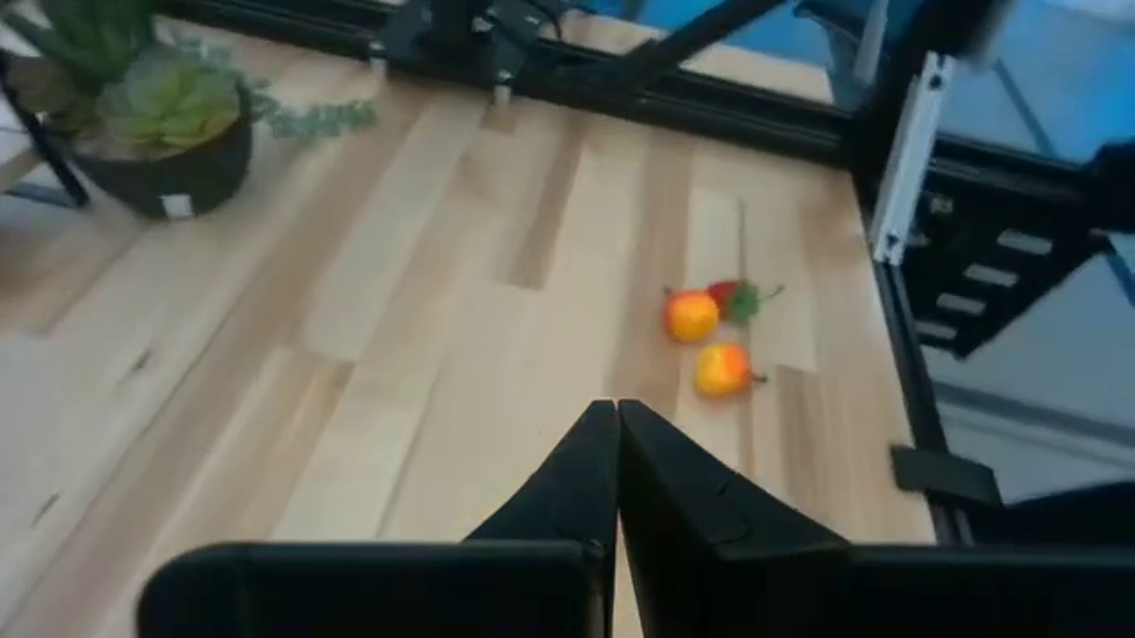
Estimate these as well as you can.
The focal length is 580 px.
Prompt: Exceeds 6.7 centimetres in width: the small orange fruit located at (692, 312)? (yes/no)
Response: no

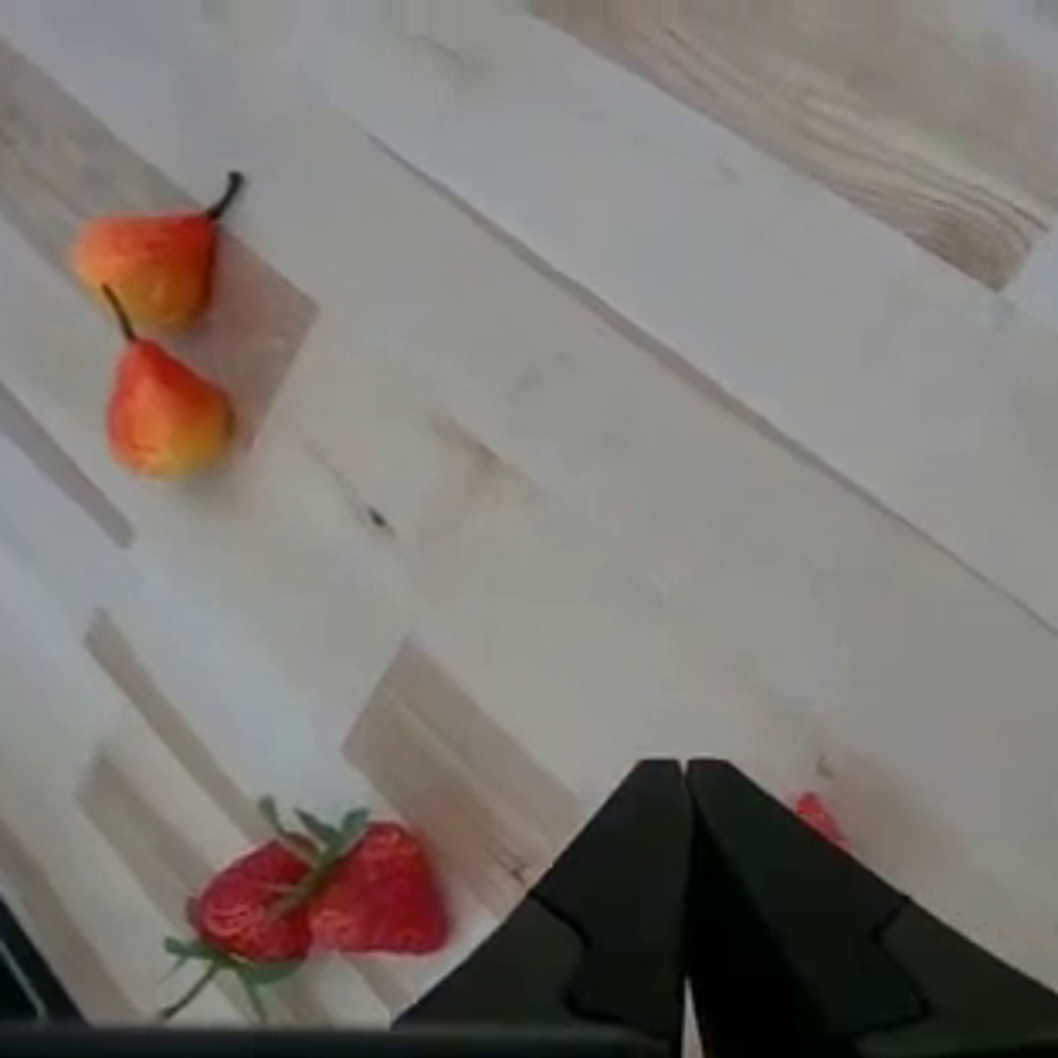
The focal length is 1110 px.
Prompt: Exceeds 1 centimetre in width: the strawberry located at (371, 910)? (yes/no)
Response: yes

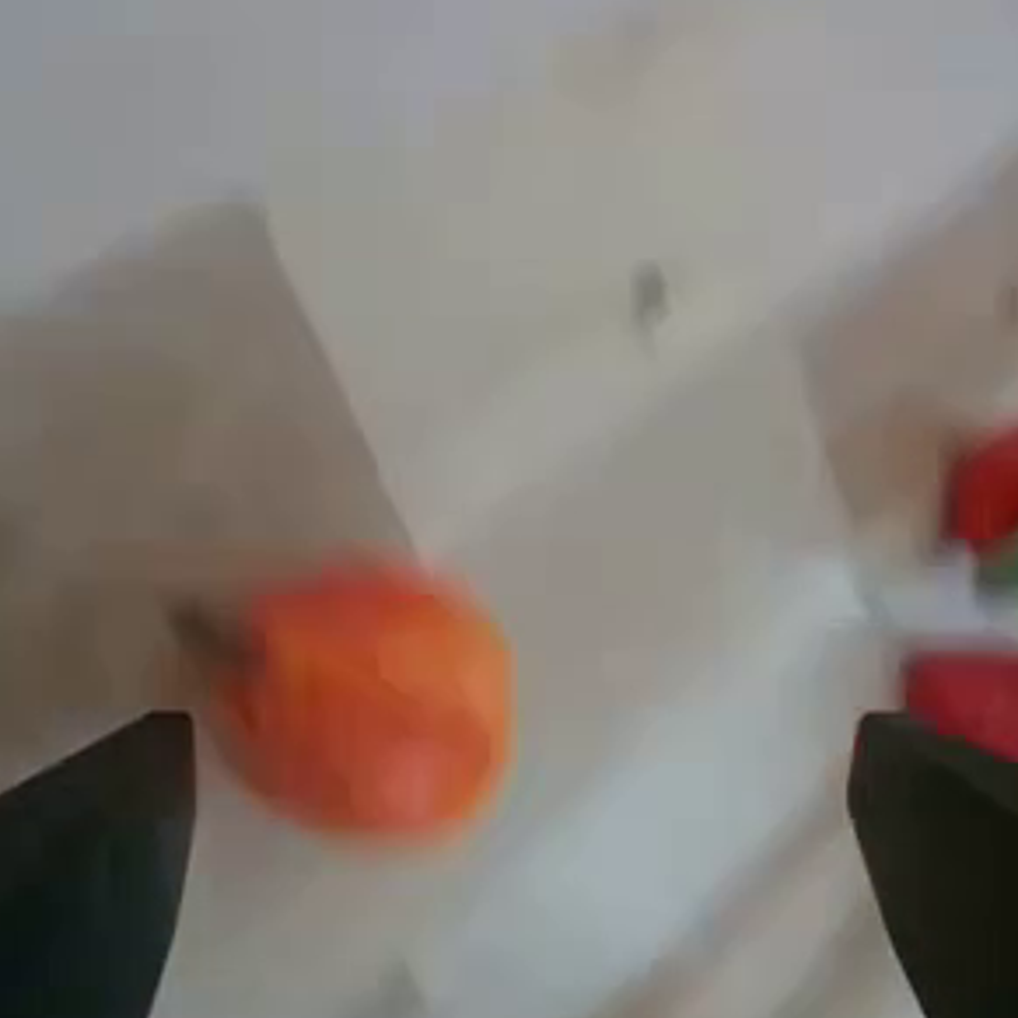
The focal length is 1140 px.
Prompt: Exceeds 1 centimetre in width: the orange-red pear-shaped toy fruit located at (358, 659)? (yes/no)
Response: yes

